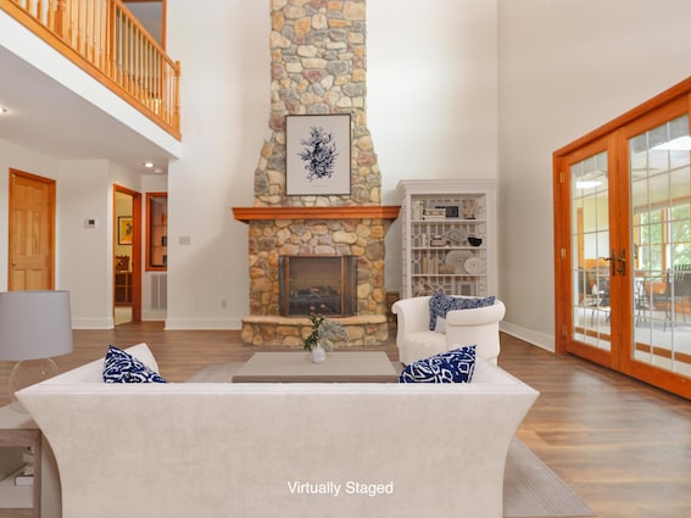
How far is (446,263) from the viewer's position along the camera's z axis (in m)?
6.19

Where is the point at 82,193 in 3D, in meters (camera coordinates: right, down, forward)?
(-3.93, -0.98, 6.67)

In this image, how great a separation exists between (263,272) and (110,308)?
8.50 ft

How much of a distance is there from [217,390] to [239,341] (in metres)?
4.44

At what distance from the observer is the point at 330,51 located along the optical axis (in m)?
6.09

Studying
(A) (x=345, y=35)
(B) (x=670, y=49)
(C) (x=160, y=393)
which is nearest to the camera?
(C) (x=160, y=393)

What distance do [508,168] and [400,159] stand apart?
60.3 inches

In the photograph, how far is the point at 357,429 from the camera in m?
1.27

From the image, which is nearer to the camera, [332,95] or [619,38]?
[619,38]

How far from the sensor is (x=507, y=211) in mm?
6318

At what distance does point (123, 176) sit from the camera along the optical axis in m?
7.08

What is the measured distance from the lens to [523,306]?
579 cm

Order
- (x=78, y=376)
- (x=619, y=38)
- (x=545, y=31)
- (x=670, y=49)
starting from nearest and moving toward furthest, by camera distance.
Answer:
(x=78, y=376)
(x=670, y=49)
(x=619, y=38)
(x=545, y=31)

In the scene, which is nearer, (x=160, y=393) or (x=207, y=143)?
(x=160, y=393)

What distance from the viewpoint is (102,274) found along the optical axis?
21.8 feet

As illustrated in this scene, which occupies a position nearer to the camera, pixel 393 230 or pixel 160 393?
pixel 160 393

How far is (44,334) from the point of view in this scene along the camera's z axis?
164cm

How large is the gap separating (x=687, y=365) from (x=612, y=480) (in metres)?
1.68

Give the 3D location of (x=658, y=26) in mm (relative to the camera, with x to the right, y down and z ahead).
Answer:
(2310, -1718, 3347)

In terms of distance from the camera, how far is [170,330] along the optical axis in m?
6.36

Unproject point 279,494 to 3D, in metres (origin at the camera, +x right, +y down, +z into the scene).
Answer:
(-0.20, 0.70, 1.33)

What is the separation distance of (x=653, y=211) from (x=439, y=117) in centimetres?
378

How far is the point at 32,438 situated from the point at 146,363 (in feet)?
1.88
